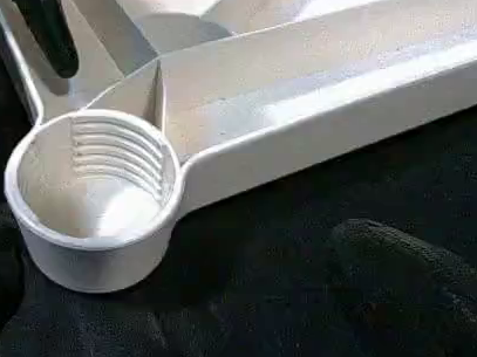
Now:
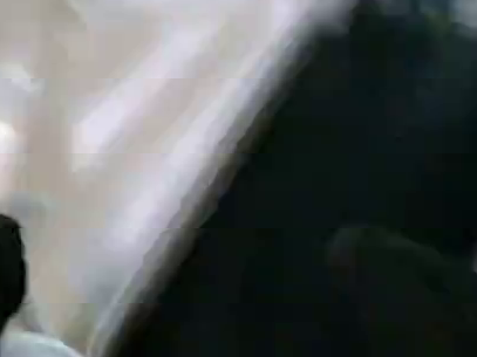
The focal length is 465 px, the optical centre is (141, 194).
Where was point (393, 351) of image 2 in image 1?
on the gripper
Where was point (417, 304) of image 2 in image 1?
on the gripper
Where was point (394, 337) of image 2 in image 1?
on the gripper
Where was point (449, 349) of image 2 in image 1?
on the gripper
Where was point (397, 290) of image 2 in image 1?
on the gripper
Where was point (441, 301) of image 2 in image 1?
on the gripper
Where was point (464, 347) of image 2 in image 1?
on the gripper
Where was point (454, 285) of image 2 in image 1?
on the gripper
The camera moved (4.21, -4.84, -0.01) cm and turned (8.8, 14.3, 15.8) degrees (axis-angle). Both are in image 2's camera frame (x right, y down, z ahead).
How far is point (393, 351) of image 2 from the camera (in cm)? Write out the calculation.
Match in image 1: it moves with the camera, so can't triangulate
Depth ≈ 7.5 cm
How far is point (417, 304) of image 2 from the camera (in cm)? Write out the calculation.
Match in image 1: it moves with the camera, so can't triangulate
Depth ≈ 7.1 cm
